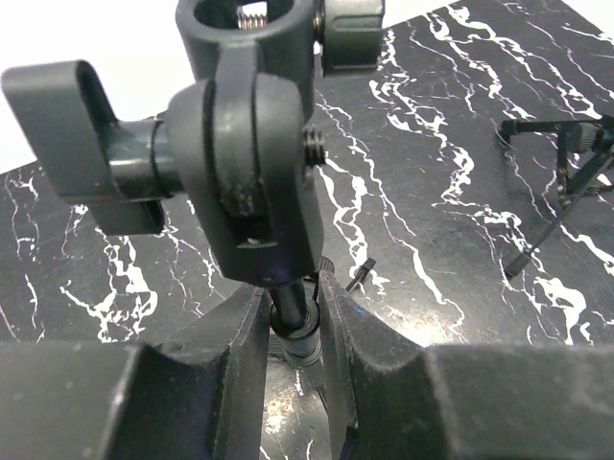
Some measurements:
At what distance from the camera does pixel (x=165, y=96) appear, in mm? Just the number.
405

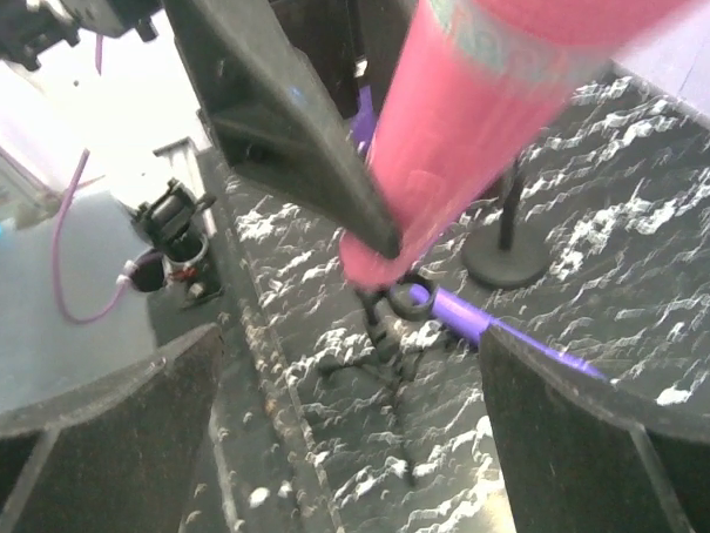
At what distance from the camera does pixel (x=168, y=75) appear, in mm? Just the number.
807

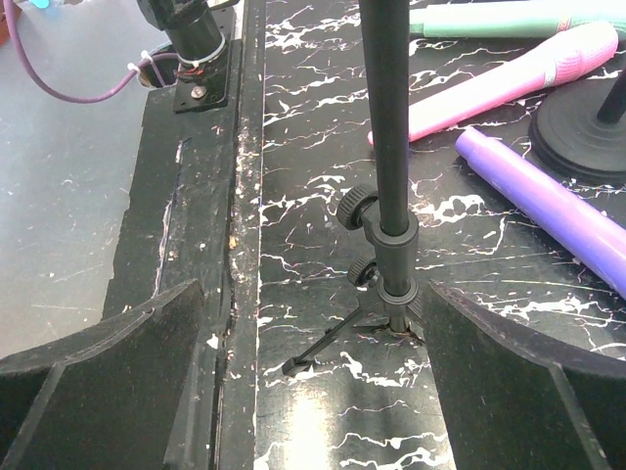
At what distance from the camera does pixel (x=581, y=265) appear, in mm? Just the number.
289

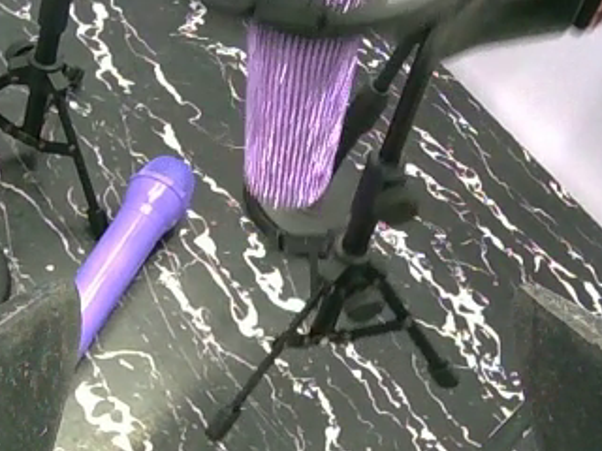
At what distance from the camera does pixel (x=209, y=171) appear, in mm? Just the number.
633

